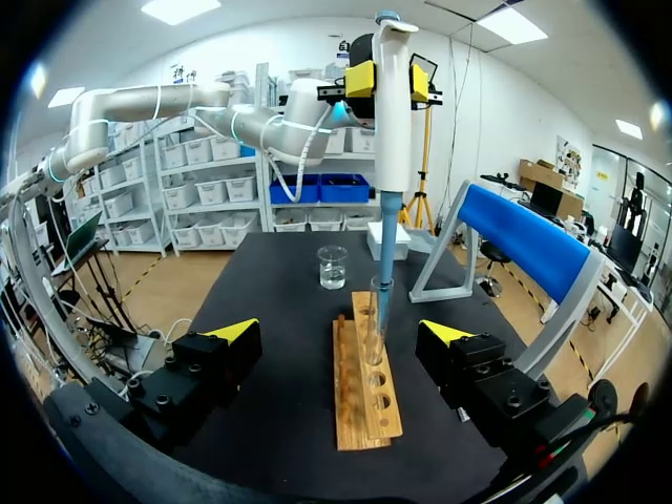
For pixel (x=382, y=125) versus pixel (x=507, y=137), the deeper object is pixel (x=507, y=137).
Measured from the camera, pixel (x=513, y=141) sits behind pixel (x=273, y=255) by 150cm.
Looking through the camera, pixel (x=523, y=250) is about 21cm away.
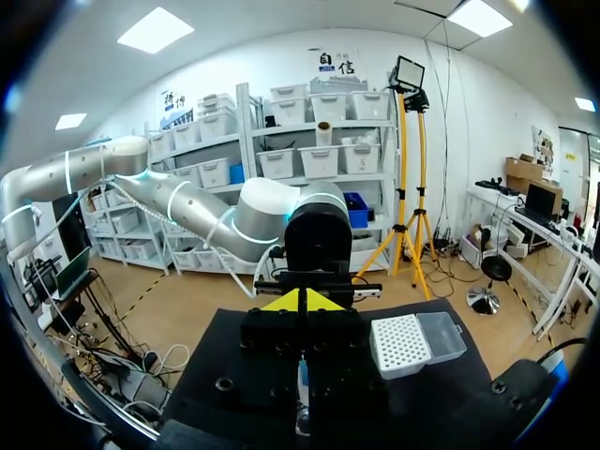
For pixel (x=204, y=90) versus pixel (x=249, y=131), the deeper object is pixel (x=204, y=90).
Looking through the camera, pixel (x=244, y=67) is about 163cm away.
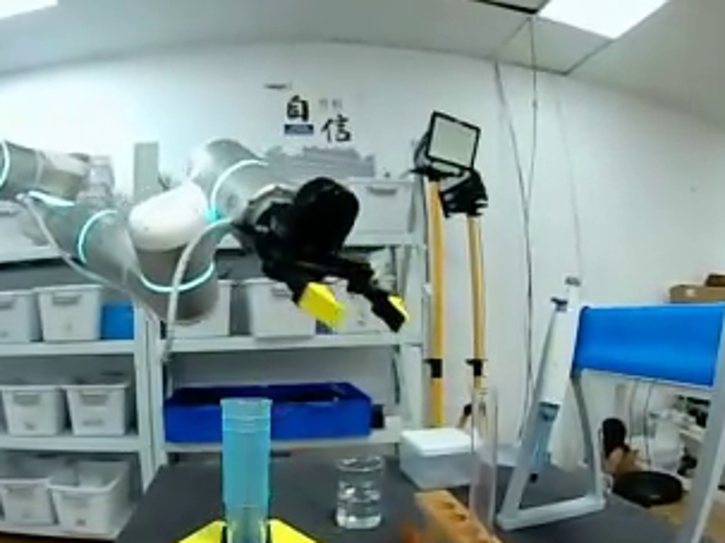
For pixel (x=238, y=259) versus pixel (x=556, y=108), the deeper object is pixel (x=556, y=108).
Looking through the camera, pixel (x=25, y=493) is about 166cm away.
